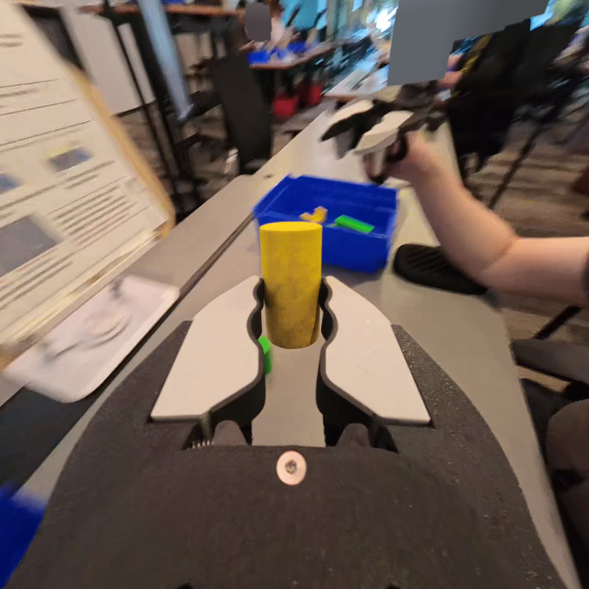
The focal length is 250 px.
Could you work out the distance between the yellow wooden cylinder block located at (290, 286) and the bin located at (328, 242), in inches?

It comes to 16.0 inches.

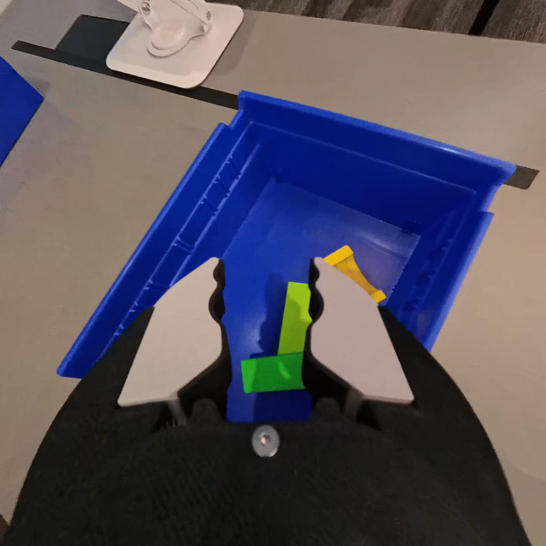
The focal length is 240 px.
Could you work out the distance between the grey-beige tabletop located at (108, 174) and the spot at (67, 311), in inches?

It comes to 8.3 inches.

